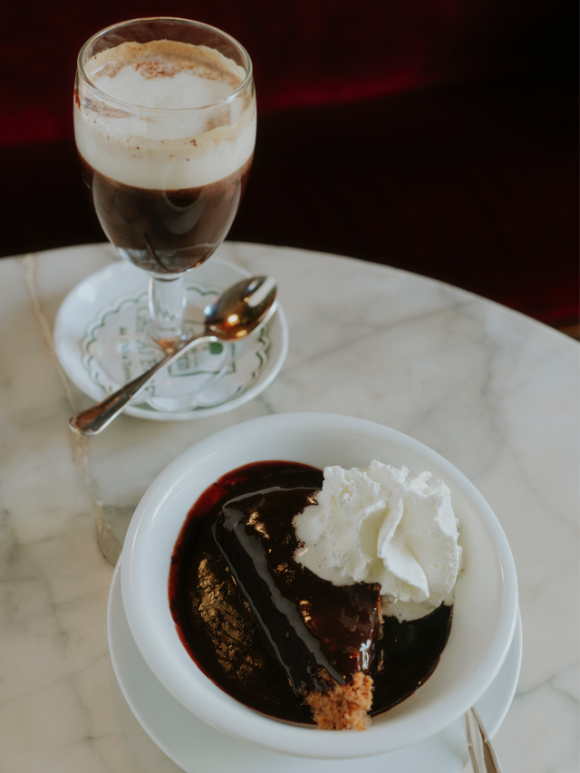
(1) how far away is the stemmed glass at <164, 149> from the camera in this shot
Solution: Approx. 426 mm
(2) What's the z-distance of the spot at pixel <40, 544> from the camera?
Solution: Approx. 433 mm
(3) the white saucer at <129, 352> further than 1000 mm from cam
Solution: No
